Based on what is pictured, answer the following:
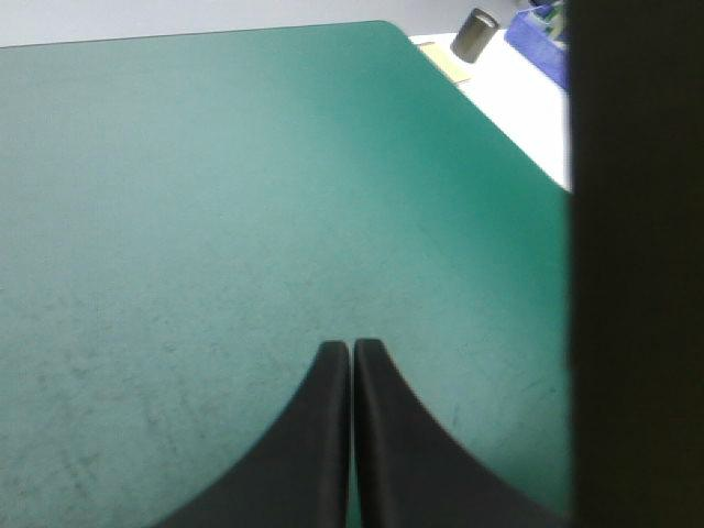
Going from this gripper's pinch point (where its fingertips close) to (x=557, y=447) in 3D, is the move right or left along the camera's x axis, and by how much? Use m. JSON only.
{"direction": "right", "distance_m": 0.171}

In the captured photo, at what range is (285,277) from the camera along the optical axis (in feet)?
1.522

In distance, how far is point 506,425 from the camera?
443 millimetres

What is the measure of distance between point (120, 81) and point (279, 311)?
0.910 ft

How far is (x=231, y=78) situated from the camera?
597 millimetres

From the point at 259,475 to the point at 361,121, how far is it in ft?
1.906

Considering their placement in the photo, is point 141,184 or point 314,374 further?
point 141,184

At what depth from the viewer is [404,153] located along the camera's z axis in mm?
612

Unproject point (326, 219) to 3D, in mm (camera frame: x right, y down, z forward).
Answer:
(-20, -17, 519)

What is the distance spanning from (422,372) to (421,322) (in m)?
0.047

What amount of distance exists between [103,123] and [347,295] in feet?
0.863

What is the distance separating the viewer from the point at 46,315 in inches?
14.36

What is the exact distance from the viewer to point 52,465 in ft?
1.031

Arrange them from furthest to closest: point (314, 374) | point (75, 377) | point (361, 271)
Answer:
point (361, 271), point (75, 377), point (314, 374)

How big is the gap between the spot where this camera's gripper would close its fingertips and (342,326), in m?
0.337

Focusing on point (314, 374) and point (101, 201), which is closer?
point (314, 374)

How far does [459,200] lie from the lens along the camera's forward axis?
23.29 inches

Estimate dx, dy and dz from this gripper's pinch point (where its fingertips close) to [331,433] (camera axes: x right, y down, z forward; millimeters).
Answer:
(-4, -2, -39)

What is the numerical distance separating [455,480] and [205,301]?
374 mm

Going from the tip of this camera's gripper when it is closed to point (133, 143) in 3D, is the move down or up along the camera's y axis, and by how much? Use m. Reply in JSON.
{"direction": "up", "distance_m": 0.114}

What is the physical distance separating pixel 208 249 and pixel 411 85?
0.391 m

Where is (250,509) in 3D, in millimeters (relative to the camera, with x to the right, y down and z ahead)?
(-11, 30, 61)

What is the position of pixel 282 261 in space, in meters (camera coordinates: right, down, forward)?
(-0.057, 0.021, 0.473)

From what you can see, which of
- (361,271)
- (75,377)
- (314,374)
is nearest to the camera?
(314,374)

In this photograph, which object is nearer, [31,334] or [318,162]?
[31,334]

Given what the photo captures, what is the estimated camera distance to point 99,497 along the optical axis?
0.315 metres

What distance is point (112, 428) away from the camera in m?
0.340
